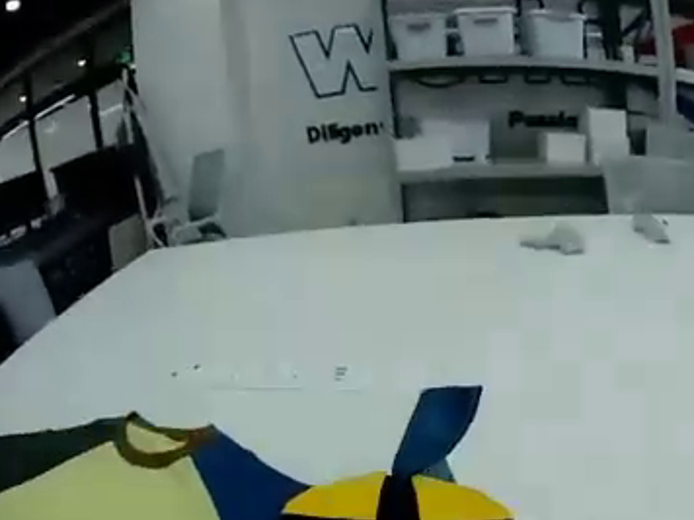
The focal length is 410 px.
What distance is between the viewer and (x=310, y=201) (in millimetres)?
2742

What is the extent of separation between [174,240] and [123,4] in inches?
88.90

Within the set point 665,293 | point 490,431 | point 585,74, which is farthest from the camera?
point 585,74

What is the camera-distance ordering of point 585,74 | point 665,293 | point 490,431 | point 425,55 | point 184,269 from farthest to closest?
point 585,74 > point 425,55 > point 184,269 > point 665,293 > point 490,431

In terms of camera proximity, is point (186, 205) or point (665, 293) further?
point (186, 205)

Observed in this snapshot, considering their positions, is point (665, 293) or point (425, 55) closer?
point (665, 293)

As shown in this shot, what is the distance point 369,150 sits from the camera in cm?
256.9

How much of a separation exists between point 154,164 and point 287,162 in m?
0.878

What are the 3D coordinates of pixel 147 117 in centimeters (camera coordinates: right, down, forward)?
(-129.8, -92.4, 232.3)

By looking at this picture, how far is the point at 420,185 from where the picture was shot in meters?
2.461

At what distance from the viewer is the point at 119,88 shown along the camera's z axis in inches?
119.93

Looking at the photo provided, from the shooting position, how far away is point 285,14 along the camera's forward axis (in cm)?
231.1

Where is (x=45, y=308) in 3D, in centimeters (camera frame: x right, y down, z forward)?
(-167.2, 22.9, 181.5)

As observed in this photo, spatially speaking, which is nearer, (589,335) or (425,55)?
(589,335)

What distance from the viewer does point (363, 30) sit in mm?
2295

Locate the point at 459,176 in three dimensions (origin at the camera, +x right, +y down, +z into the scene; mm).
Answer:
(538, -413, 1926)

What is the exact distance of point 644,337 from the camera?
16.01 inches

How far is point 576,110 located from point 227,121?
2195mm

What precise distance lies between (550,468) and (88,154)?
391.8 cm

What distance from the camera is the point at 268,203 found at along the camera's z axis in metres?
2.786

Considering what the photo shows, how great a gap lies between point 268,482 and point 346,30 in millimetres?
2582

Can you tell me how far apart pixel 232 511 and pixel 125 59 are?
12.495 ft

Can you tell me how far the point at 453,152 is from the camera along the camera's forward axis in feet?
6.890
